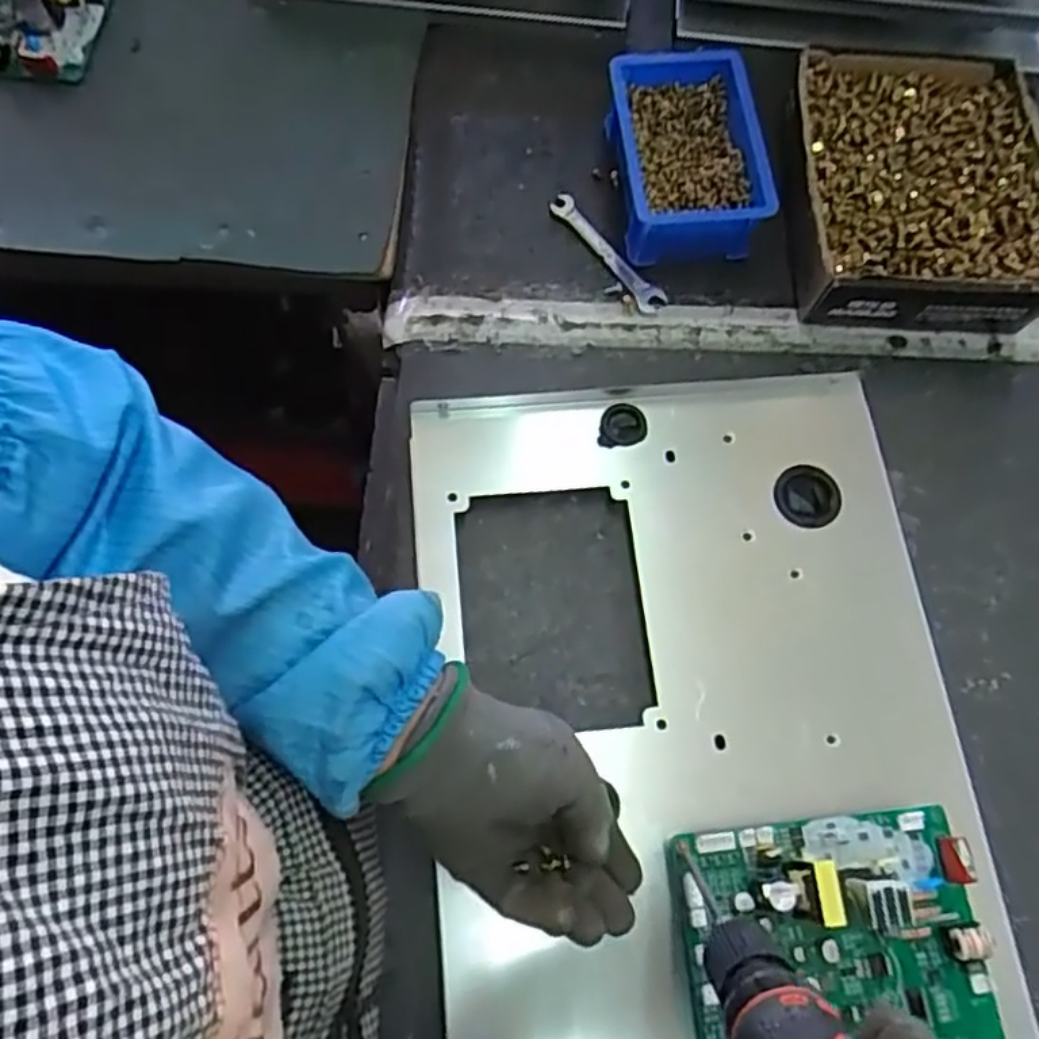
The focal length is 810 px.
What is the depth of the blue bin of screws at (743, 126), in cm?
60.0
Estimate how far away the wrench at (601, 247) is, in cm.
60.4
